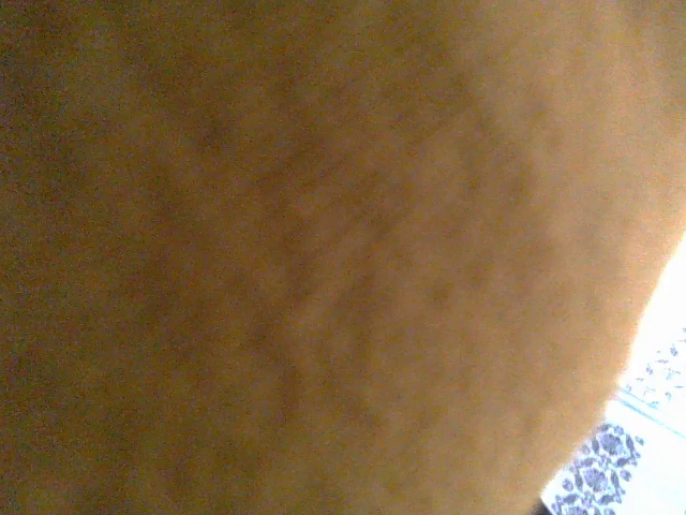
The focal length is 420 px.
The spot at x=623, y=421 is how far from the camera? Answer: Roughly 61.8cm.
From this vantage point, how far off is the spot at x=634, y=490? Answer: Estimated at 57.2cm.
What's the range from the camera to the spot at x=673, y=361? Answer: It's roughly 52.6cm from the lens.
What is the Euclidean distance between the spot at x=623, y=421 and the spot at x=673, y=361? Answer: The distance is about 14.4cm.
